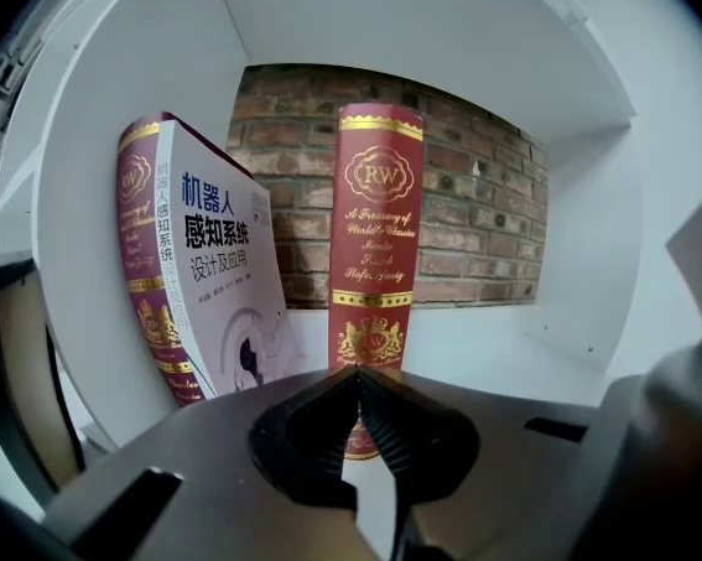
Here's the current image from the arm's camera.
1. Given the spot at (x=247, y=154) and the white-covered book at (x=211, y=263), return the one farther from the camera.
the spot at (x=247, y=154)
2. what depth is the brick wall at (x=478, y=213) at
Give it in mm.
366 mm
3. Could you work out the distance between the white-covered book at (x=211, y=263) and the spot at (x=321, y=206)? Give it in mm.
252 mm
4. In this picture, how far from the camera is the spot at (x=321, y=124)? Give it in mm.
288 mm
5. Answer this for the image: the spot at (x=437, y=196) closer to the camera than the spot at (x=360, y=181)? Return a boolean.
false
